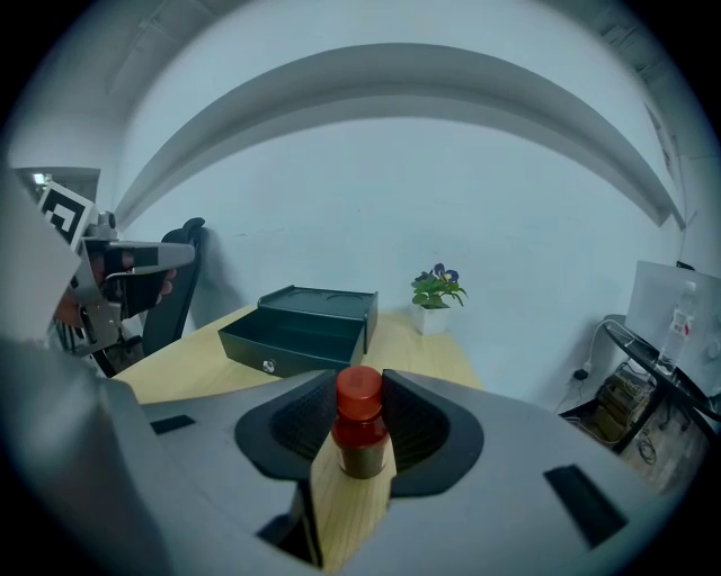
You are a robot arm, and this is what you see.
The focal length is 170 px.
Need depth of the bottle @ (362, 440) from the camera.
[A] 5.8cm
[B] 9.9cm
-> [B] 9.9cm
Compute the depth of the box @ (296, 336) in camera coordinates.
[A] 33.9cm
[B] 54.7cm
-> [A] 33.9cm
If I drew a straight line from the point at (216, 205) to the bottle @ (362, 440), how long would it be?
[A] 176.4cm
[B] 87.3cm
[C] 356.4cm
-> [B] 87.3cm
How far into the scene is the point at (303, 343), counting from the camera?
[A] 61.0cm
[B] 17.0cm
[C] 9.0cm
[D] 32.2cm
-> [D] 32.2cm
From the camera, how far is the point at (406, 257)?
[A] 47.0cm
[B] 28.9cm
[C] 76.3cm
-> [A] 47.0cm
